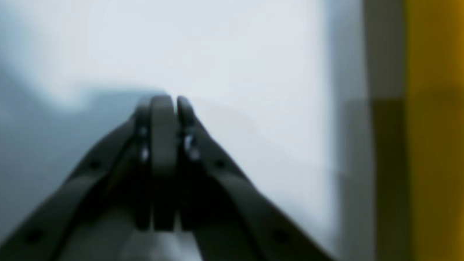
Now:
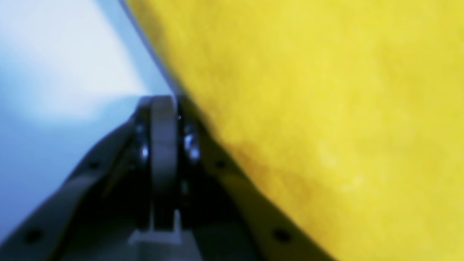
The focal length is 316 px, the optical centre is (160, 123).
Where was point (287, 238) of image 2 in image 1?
on the gripper
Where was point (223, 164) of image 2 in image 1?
on the gripper
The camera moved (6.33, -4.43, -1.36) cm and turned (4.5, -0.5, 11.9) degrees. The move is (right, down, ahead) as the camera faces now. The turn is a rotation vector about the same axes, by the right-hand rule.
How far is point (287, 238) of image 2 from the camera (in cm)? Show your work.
Same point in image 1: it moves with the camera, so can't triangulate
Depth by eye ≈ 6.4 cm
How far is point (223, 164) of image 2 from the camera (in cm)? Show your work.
Same point in image 1: it moves with the camera, so can't triangulate
Depth by eye ≈ 8.7 cm
